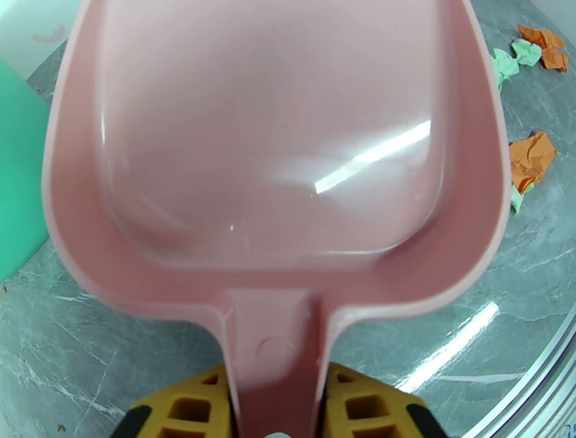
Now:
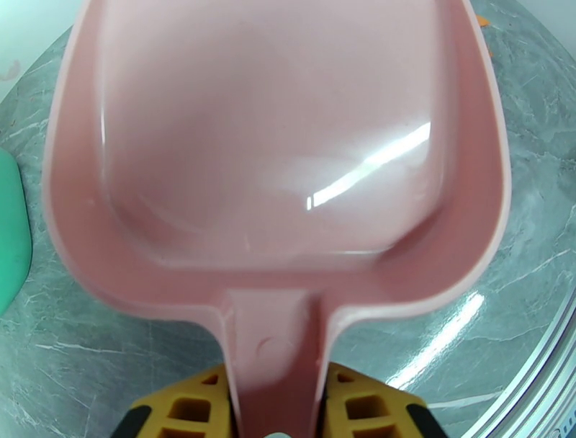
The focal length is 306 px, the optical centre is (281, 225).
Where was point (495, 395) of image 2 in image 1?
[518, 376]
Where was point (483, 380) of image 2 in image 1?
[508, 358]
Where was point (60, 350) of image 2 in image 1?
[84, 302]
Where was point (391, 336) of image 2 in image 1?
hidden
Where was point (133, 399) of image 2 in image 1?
[159, 355]
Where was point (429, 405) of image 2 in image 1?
[459, 378]
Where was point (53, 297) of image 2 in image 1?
hidden
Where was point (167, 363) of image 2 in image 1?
hidden
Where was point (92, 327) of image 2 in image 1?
hidden
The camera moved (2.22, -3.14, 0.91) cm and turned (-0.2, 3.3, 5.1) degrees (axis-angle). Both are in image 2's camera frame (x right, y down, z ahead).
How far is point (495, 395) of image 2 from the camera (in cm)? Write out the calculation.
In image 1: (518, 376)
Lens distortion: too large to triangulate
Depth by eye ≈ 16.3 cm
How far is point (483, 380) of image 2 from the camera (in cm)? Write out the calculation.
In image 1: (508, 358)
Lens distortion: too large to triangulate
Depth by eye ≈ 16.8 cm
